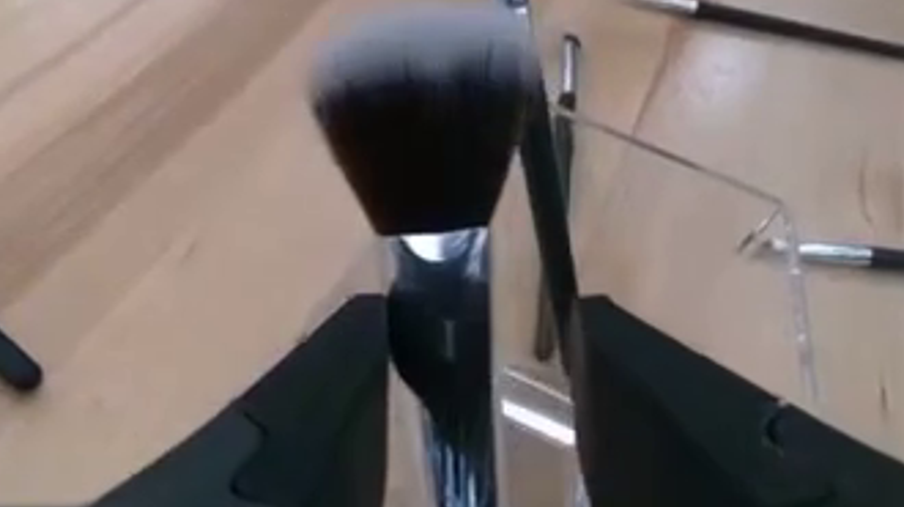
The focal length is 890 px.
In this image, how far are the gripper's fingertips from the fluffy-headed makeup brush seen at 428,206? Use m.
0.023 m
